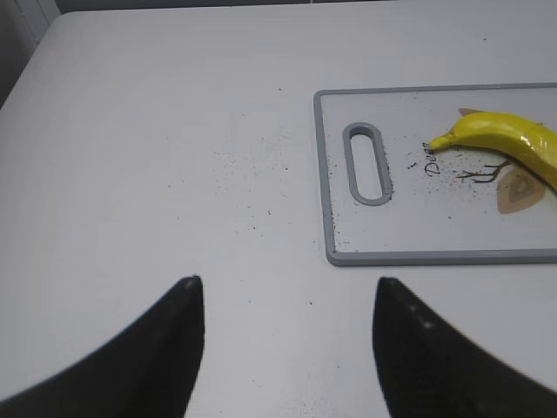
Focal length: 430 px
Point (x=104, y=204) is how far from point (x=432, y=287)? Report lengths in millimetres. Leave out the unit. 306
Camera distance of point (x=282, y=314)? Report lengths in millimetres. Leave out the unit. 340
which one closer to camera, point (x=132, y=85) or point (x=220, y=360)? point (x=220, y=360)
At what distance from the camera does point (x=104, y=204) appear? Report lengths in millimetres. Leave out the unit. 412
